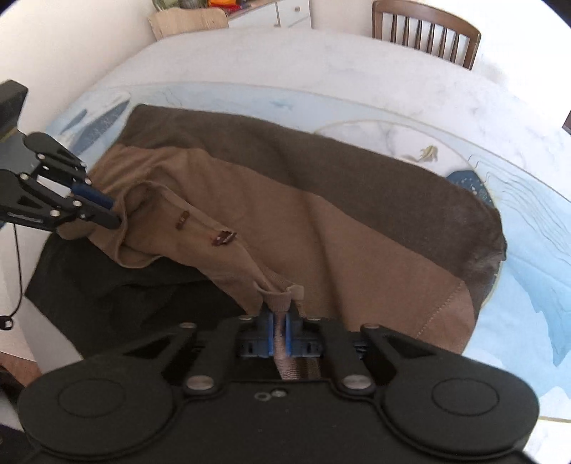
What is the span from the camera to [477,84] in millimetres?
310

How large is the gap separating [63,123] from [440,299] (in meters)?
0.745

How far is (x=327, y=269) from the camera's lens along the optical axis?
0.609 feet

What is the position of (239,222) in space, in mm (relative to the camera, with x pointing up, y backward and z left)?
(14, -212, 31)

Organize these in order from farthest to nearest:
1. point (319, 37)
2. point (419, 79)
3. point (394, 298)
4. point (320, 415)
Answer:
point (319, 37), point (419, 79), point (394, 298), point (320, 415)

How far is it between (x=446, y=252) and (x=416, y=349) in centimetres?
13.4

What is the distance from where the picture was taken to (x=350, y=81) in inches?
12.48

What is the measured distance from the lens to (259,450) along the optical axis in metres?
0.037

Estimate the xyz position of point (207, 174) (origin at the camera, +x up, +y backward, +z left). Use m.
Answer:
(0.061, -0.237, 0.066)

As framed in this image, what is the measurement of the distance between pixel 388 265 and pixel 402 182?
0.236 feet

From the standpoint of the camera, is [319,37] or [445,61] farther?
[319,37]

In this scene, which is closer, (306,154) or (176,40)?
(306,154)

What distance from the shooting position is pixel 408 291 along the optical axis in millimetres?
167

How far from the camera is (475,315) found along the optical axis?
0.151 m

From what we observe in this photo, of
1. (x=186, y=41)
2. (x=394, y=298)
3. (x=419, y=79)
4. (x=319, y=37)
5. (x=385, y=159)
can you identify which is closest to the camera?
(x=394, y=298)

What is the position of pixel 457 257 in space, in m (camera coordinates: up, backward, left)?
(-0.013, -0.168, -0.135)

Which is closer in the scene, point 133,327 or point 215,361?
point 215,361

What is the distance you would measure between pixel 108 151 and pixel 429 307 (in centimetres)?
40.1

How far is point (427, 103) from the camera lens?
0.281 meters

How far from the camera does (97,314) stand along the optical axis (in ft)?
0.630

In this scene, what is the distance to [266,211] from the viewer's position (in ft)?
0.702

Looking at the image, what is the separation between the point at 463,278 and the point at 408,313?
0.173ft

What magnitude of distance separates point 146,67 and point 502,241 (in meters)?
0.712
